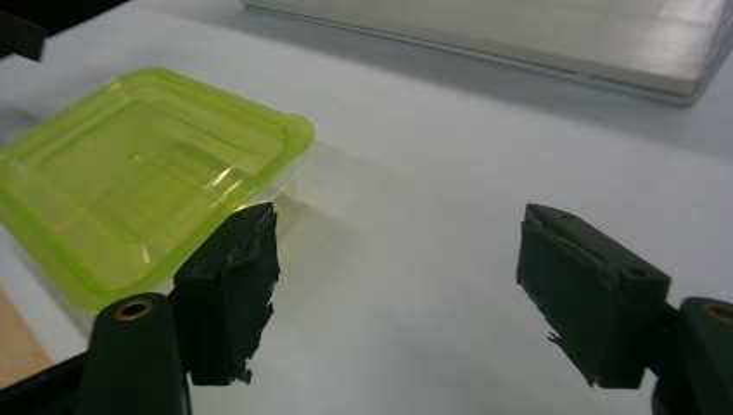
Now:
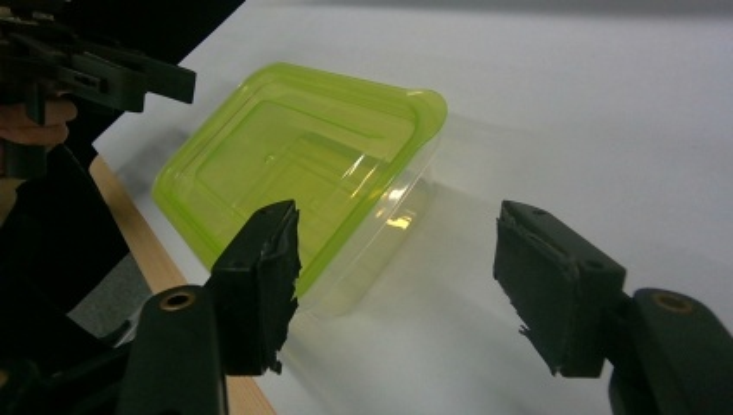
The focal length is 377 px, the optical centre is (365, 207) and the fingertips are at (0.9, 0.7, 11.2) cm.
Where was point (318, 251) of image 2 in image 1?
[168, 254]
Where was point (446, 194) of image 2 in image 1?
[311, 214]
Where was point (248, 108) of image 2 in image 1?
[118, 105]
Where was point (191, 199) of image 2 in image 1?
[27, 191]
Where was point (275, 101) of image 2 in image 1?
[150, 104]
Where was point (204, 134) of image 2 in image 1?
[59, 123]
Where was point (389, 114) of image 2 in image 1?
[262, 132]
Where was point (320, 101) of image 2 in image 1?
[197, 110]
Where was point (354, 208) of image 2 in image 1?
[212, 216]
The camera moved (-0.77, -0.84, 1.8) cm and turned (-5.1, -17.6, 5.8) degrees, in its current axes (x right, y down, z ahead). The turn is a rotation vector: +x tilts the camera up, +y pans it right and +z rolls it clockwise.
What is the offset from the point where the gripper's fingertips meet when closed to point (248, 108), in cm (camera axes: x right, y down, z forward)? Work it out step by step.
In image 1: (118, 105)
Lens distortion: small
Corrected for the turn = (118, 105) rotated by (5.1, 17.6, -5.8) degrees = (247, 102)
Shift in y = 102 - 108 = -6 px, too small to triangulate
Depth ≈ 23.1 cm
Right of the camera = (x - centre x) · depth / focal length = (248 - 365) · 23.1 / 377 = -7.2 cm
Down from the camera = (y - centre y) · depth / focal length = (108 - 207) · 23.1 / 377 = -6.1 cm
Offset = (right, down, depth) - fingertips = (-7.2, -6.1, 23.1) - (0.9, 0.7, 11.2) = (-8.1, -6.8, 11.9) cm
Would the fingertips close on that exact spot? no
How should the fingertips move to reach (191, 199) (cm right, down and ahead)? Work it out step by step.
In image 1: (27, 191)
Lens distortion: small
Corrected for the turn = (27, 191) rotated by (5.1, 17.6, -5.8) degrees = (193, 186)
Shift in y = 186 - 199 = -13 px
Pixels from centre = 186 - 207 = -21 px
Depth = (focal length · move down - pixels from centre · move ahead) / shift = (377 · (-0.84) - (-21) · 1.8) / (-13) = (-316.68 - (-37.8)) / (-13) = -278.88 / (-13) = 21.5 cm
Right of the camera = (x - centre x) · depth / focal length = (191 - 365) · 21.5 / 377 = -9.9 cm
Down from the camera = (y - centre y) · depth / focal length = (199 - 207) · 21.5 / 377 = -0.5 cm
Offset = (right, down, depth) - fingertips = (-9.9, -0.5, 21.5) - (0.9, 0.7, 11.2) = (-10.8, -1.2, 10.3) cm
Would the fingertips close on that exact spot? no
